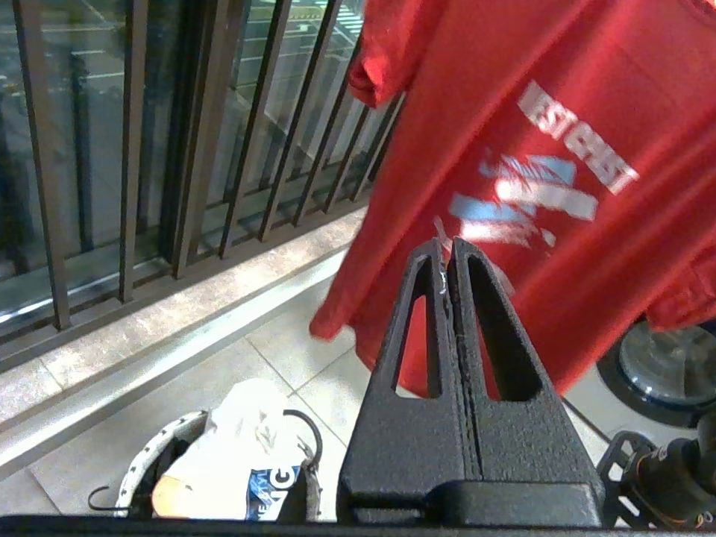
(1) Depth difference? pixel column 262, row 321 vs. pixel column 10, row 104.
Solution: 33.8 inches
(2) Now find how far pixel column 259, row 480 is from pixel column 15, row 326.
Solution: 21.6 inches
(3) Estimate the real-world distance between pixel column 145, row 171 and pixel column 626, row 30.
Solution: 33.3 inches
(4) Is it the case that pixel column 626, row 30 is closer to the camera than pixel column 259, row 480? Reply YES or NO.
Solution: YES
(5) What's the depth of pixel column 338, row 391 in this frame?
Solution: 59.2 inches
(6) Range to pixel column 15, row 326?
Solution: 38.3 inches
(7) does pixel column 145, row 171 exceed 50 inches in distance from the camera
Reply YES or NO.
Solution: NO
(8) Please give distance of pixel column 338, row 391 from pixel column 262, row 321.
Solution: 12.7 inches
